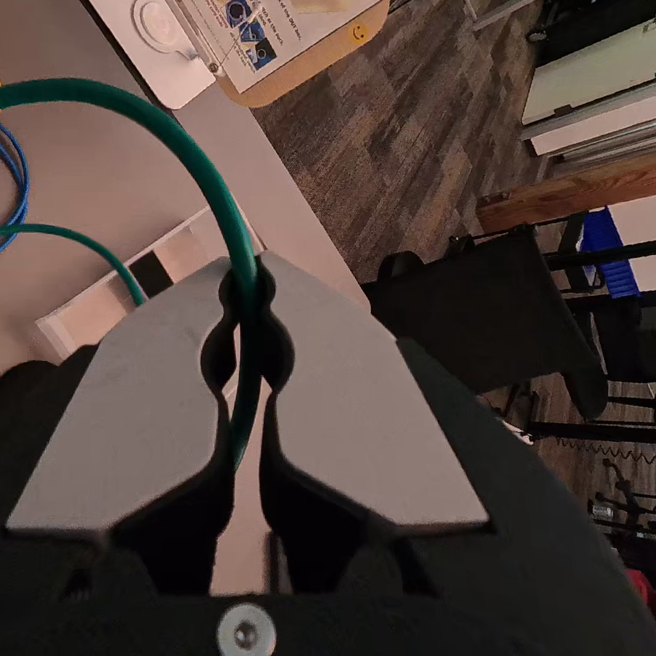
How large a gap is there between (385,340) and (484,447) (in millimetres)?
28

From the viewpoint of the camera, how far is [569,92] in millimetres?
4165

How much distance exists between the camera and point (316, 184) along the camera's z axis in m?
2.108

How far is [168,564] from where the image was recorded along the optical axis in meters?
0.072

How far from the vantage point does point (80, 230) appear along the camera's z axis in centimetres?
58.6

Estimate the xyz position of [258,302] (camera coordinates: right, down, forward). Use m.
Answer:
(-0.018, -0.007, 0.118)

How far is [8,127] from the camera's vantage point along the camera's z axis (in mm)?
522

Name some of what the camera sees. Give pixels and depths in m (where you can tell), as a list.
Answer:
- stand (128,18): 0.651 m
- grey table (77,160): 0.588 m
- blue cord (24,188)

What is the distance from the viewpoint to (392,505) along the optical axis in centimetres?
7.1

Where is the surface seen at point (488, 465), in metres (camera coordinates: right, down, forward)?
(0.022, 0.019, 0.079)

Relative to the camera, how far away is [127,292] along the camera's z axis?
0.633 m

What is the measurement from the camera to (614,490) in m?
4.925
